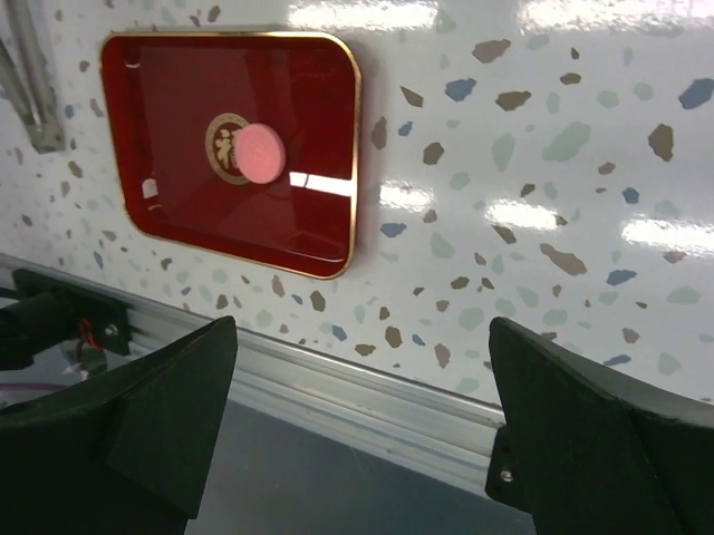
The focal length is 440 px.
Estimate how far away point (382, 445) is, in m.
0.391
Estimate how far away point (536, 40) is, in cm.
23.9
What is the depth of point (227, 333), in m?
0.139
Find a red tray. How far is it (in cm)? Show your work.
Position in the image: (184, 89)
Endpoints: (231, 33), (231, 254)
Apparent span = 254 − 33 = 221 px
Actual span ≈ 16.8 cm
Distance from the camera = focal length × actual span ÷ apparent span = 440 × 16.8 ÷ 221 = 33.4 cm
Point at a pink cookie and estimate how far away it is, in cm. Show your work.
Position in the image: (259, 147)
Endpoints: (259, 124), (259, 183)
Apparent span = 183 − 124 = 59 px
Actual span ≈ 4.4 cm
Distance from the camera = focal length × actual span ÷ apparent span = 440 × 4.4 ÷ 59 = 32.8 cm
